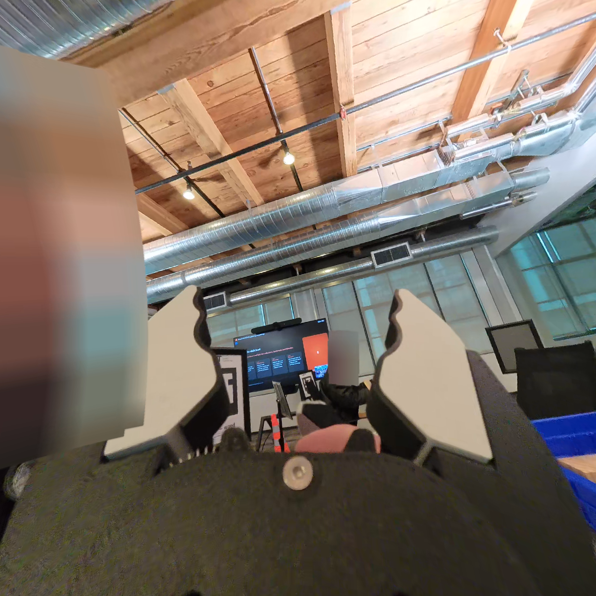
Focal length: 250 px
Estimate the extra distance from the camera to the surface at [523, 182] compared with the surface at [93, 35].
Roughly 2.02 m.
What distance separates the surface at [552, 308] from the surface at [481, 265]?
Estimated: 1.36 m.
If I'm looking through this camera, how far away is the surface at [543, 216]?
Around 3.40 m.
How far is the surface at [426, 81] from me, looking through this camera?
Estimated at 1.93 m.
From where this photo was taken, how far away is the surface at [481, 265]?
It's roughly 4.91 m from the lens.
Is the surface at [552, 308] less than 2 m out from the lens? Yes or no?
No
